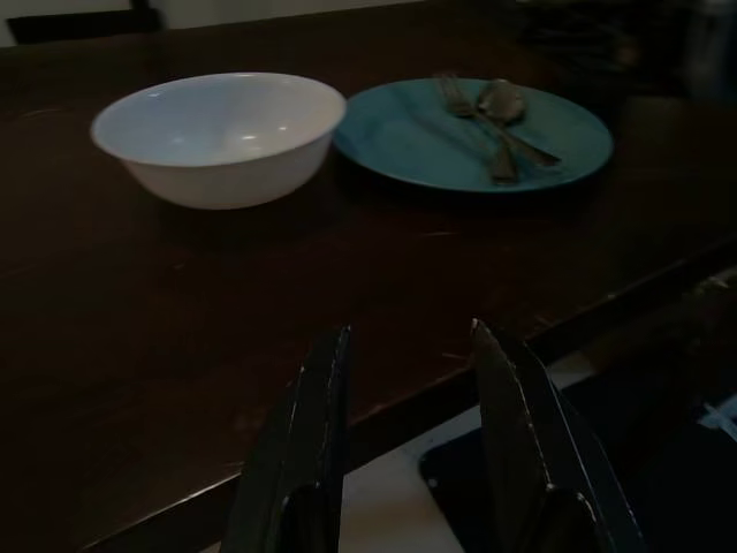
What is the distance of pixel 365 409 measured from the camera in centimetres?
18.3

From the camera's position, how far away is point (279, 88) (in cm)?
33.9

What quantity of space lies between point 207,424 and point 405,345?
3.42 inches

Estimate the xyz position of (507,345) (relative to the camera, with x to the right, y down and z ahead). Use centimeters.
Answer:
(2.7, 1.3, 9.4)

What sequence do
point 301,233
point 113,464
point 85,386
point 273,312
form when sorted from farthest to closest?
1. point 301,233
2. point 273,312
3. point 85,386
4. point 113,464

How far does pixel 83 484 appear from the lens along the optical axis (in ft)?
0.521

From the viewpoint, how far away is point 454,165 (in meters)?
0.331

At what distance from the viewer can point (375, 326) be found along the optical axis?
218 mm

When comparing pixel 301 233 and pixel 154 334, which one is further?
pixel 301 233

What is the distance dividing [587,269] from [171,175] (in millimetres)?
222

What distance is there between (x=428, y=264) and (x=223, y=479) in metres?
0.144

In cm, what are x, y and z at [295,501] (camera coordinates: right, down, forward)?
(-1.0, 3.0, 6.3)

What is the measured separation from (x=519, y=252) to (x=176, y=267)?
18.6cm

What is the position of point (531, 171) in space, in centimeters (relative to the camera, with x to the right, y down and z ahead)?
(10.8, -7.3, 31.8)

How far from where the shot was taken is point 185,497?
0.156 m

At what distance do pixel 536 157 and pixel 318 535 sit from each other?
30.5 cm

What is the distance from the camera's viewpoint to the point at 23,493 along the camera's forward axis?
15.6 centimetres

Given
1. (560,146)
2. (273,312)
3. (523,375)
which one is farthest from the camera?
(560,146)

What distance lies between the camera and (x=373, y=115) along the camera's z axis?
38.0 cm

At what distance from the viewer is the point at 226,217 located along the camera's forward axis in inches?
11.20

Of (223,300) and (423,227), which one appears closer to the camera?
(223,300)

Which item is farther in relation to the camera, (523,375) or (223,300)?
(223,300)
